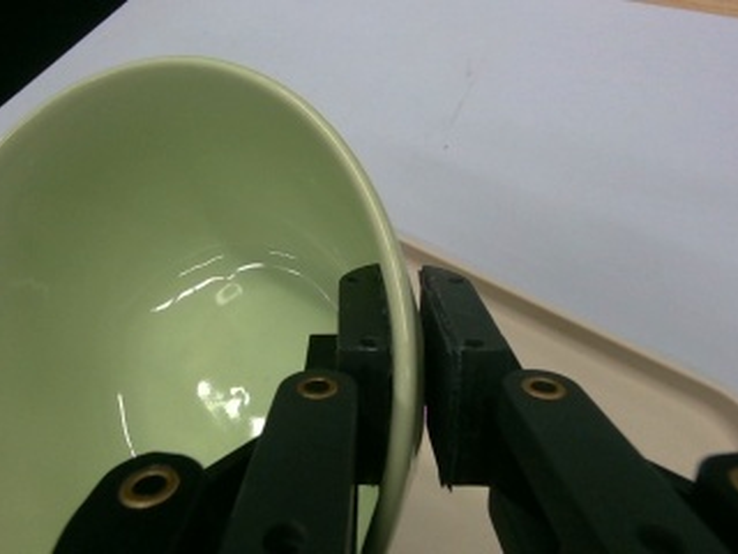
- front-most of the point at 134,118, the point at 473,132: point at 134,118
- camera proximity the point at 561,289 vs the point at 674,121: point at 561,289
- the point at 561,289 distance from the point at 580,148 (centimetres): 8.6
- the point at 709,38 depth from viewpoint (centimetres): 28.9
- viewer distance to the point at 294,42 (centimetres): 36.8
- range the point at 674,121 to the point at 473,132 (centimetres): 10.3
